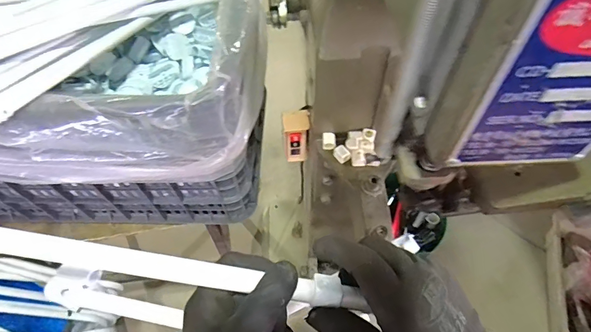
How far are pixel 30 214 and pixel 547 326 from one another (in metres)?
1.648

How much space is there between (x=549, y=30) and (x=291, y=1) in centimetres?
60.2

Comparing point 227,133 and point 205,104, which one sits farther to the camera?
point 227,133

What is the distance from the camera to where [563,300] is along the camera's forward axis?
1.356m

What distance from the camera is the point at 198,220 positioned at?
2.697ft

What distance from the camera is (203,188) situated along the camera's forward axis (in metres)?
0.714

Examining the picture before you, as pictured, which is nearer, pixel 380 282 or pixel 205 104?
pixel 380 282

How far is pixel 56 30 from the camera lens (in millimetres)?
553

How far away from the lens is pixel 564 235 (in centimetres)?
162.8

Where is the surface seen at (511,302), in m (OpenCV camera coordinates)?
(0.808, 0.510, 1.445)

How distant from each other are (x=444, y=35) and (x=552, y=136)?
0.073 m

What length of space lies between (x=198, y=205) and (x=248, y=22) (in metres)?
0.376

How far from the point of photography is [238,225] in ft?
5.283

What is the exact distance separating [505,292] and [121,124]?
149.3cm

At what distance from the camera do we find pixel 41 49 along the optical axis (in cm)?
53.1

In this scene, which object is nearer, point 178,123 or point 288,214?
point 178,123

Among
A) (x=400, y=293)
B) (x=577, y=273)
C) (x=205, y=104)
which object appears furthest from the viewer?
(x=577, y=273)

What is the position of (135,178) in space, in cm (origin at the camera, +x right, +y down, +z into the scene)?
(-26.5, 2.0, 63.9)

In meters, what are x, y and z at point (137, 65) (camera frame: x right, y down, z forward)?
(-0.290, -0.184, 0.710)

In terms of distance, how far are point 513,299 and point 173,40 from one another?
4.815 ft

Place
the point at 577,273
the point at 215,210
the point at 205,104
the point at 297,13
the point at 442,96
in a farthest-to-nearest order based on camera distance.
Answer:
the point at 577,273, the point at 215,210, the point at 297,13, the point at 205,104, the point at 442,96

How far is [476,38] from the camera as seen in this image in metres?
0.155

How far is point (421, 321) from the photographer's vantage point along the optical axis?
0.754ft
